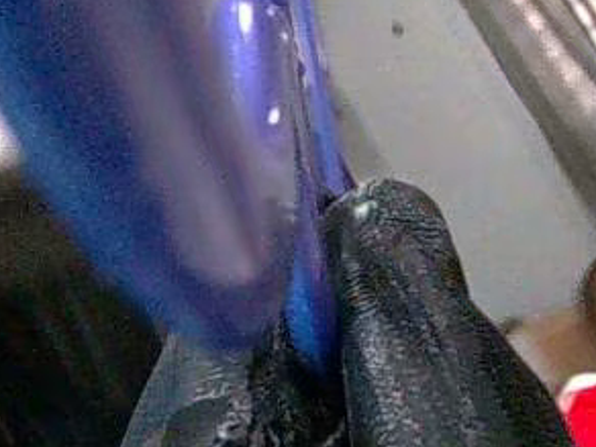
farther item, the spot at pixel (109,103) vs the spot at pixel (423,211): The spot at pixel (423,211)
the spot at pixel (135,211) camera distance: 64 millimetres
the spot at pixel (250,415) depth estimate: 65 millimetres
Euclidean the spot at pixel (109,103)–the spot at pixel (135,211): 9 millimetres
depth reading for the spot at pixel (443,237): 83 millimetres
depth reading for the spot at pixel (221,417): 64 millimetres
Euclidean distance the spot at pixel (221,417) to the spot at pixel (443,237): 31 millimetres
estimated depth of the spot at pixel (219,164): 65 millimetres
